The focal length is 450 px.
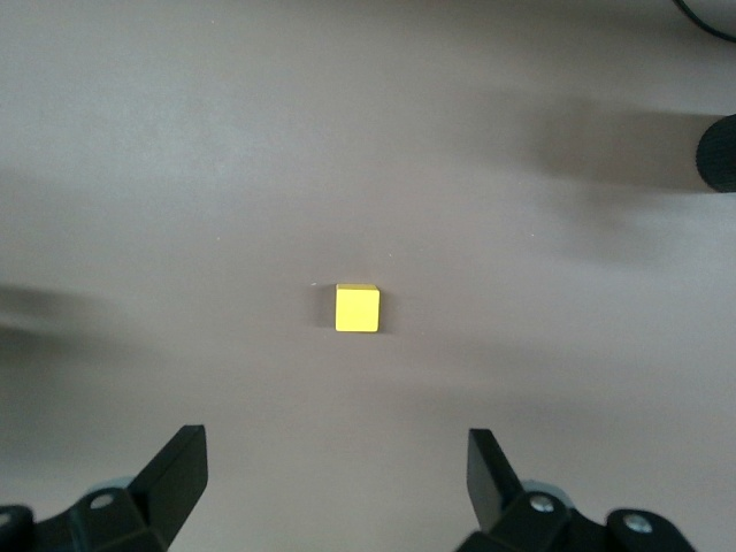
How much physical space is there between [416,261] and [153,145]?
35.2 centimetres

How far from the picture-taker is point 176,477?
127 mm

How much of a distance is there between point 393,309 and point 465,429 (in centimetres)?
18.7

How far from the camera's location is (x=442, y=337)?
573 mm

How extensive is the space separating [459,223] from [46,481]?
63.4 cm

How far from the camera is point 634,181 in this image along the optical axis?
558 millimetres

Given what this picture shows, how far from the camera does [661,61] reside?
1.780 ft

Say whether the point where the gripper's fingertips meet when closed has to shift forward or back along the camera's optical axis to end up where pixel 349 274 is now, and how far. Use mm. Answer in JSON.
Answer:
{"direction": "forward", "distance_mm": 397}

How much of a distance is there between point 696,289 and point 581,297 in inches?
6.04

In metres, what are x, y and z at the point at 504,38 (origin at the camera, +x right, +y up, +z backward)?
(0.161, 0.290, -0.535)

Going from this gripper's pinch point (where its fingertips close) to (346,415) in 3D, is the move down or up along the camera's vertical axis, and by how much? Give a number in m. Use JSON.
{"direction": "down", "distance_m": 0.121}

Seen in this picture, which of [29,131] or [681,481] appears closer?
[29,131]

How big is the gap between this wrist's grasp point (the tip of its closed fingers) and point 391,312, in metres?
0.406

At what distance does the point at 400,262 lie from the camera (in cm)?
56.1

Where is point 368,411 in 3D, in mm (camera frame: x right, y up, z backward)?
(-3, -174, -581)

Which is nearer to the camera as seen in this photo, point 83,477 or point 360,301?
point 360,301

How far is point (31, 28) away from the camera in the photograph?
51.9 cm

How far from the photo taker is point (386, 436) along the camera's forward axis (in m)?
0.586

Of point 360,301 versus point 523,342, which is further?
point 523,342

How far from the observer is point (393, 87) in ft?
1.764

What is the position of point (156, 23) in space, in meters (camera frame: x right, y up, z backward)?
(-0.254, 0.301, -0.522)

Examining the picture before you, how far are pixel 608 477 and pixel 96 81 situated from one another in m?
0.831

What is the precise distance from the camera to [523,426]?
1.933ft

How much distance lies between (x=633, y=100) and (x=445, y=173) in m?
0.250

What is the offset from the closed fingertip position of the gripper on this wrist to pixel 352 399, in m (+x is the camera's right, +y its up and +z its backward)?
(-0.013, -0.099, -0.415)
